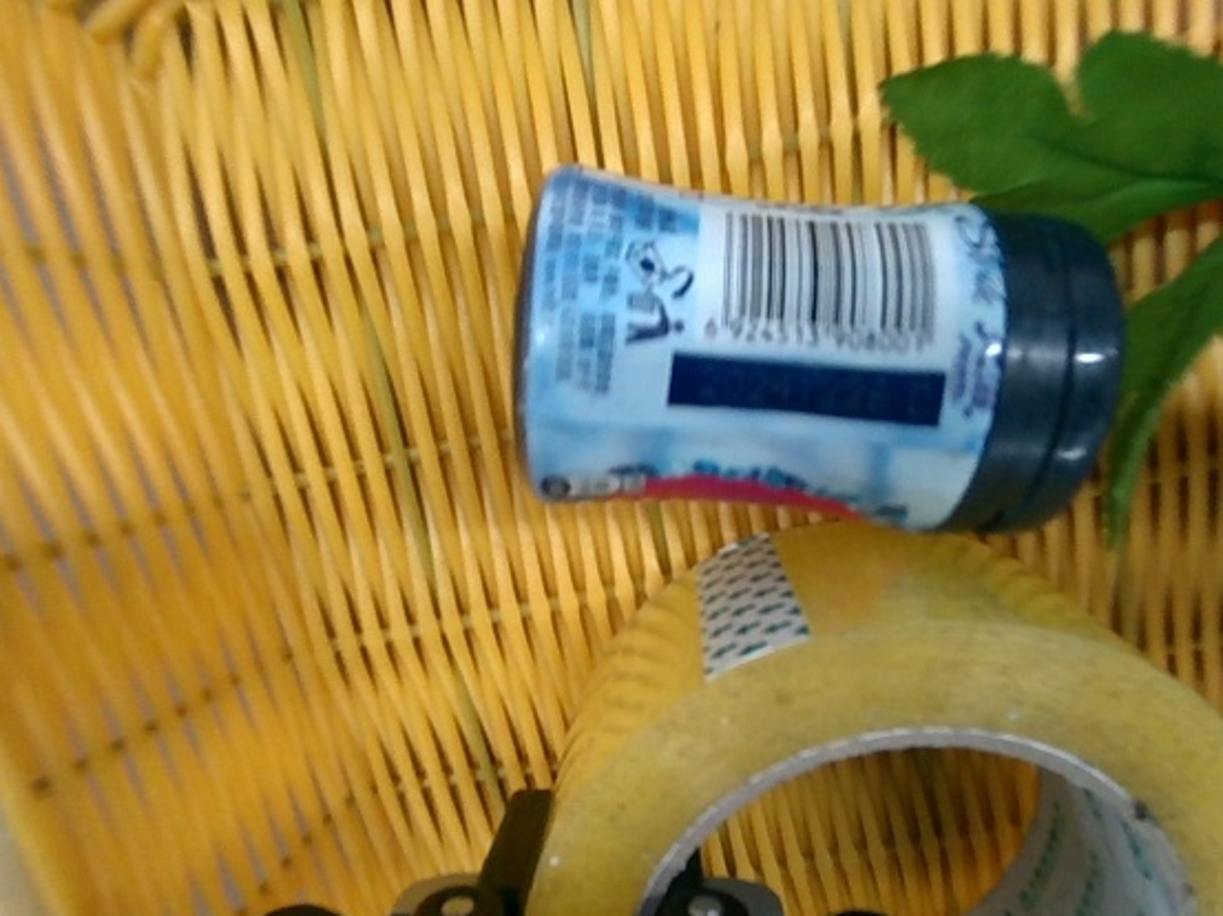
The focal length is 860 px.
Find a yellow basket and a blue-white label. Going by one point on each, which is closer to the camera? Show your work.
Yellow basket: pixel (277, 629), depth ≈ 17.0 cm
Blue-white label: pixel (759, 352), depth ≈ 11.2 cm
Depths: 11.2 < 17.0
Answer: blue-white label
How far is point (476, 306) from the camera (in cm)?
15.7
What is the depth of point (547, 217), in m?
0.113
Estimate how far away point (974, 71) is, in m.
0.138
